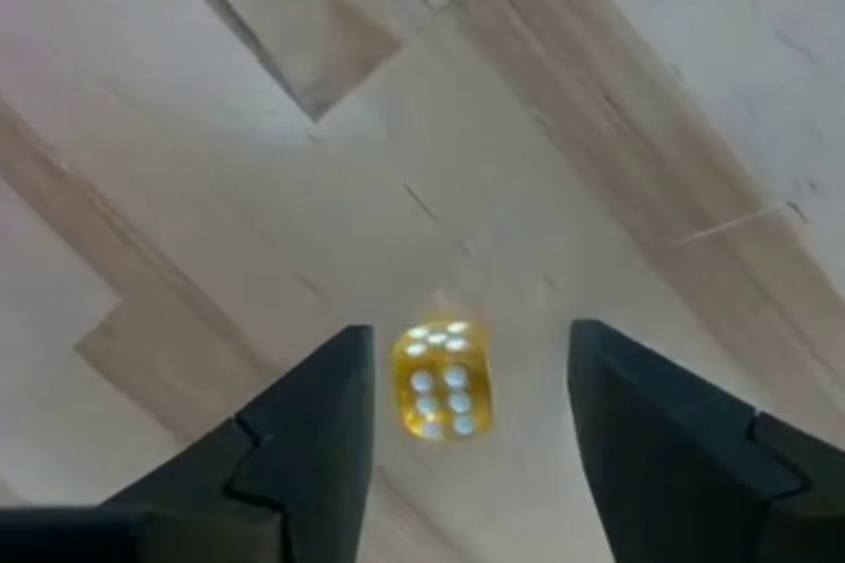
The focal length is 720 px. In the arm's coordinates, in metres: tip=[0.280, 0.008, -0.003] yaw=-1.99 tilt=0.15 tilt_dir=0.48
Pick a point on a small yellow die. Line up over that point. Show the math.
Small yellow die: pixel (444, 378)
Spot straight below the gripper: (485, 365)
Gap right in the picture ≈ -0.005 m
Gap up in the picture ≈ -0.002 m
Picture right, in the arm's axes = (cos(yaw), sin(yaw)) = (cos(-1.99), sin(-1.99)) = (-0.407, -0.913)
Picture up, in the arm's axes = (-sin(yaw), cos(yaw)) = (0.913, -0.407)
Move = gap right × picture right + gap up × picture up = -0.005 × (-0.407, -0.913) + (-0.002) × (0.913, -0.407) = (0.000, 0.005) m
Target = tip + move = (0.280, 0.008) + (0.000, 0.005) = (0.280, 0.013) m
Distance to move = √(0.000² + 0.005²) = 0.005 m
Lined up before moving (within 0.02 m)? 0.005 < 0.02, so yes
